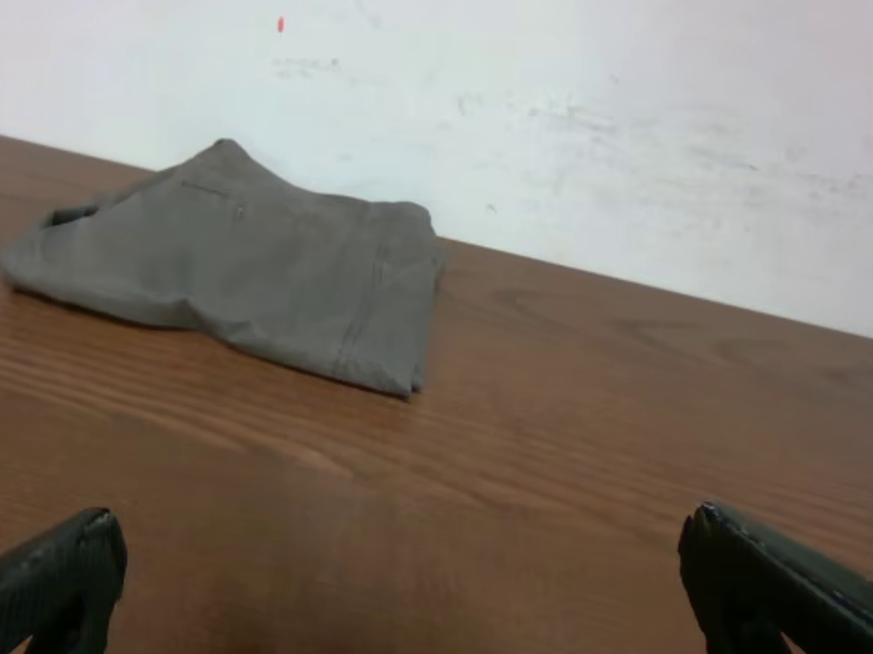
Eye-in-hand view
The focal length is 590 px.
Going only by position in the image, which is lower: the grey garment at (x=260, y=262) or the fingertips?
the fingertips
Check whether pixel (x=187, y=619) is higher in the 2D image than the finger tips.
no
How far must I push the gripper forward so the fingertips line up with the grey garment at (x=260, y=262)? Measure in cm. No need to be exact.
33cm
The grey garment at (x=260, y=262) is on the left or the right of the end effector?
left
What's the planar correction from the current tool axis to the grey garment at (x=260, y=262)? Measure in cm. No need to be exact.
10cm to the left; 7cm down
